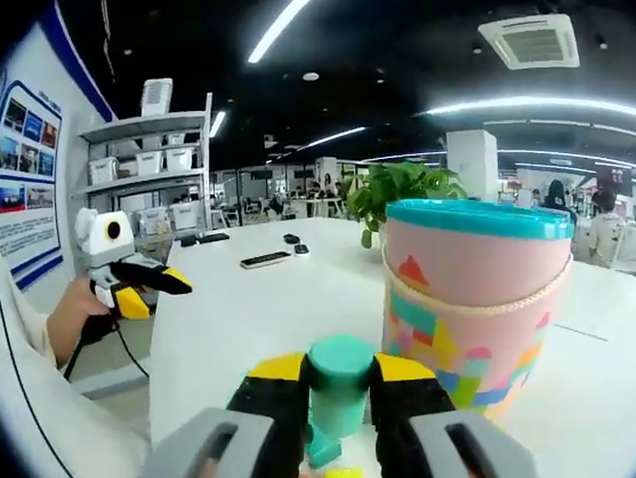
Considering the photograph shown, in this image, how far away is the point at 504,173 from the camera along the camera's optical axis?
4.397 m

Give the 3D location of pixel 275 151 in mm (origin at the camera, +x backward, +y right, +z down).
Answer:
(-5819, -1096, -2243)

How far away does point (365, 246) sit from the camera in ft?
2.410

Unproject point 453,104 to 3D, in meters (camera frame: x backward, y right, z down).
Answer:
(-3.084, 2.226, -2.285)

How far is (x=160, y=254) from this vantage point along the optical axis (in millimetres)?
2679

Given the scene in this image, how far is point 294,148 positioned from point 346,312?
601.8 centimetres

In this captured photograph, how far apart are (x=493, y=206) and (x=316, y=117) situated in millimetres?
4865

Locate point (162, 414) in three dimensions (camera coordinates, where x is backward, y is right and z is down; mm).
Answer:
(-170, -178, 191)

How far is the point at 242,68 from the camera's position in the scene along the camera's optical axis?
8.177ft

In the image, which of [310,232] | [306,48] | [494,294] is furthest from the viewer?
[306,48]

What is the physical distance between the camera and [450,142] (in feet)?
14.373

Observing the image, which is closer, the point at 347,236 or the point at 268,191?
the point at 347,236

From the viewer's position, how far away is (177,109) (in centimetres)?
322.6

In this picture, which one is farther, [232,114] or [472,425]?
[232,114]

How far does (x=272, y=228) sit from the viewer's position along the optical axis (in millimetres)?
1516

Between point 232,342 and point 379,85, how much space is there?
3779mm

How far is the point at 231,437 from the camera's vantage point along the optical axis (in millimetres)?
44

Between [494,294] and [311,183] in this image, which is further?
[311,183]

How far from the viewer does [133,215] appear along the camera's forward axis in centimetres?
175.2

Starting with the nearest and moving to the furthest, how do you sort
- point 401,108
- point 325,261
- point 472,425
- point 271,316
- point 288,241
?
1. point 472,425
2. point 271,316
3. point 325,261
4. point 288,241
5. point 401,108

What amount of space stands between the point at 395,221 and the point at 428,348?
108mm

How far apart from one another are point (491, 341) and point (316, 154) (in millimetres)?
6488

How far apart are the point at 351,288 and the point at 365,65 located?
3.120m
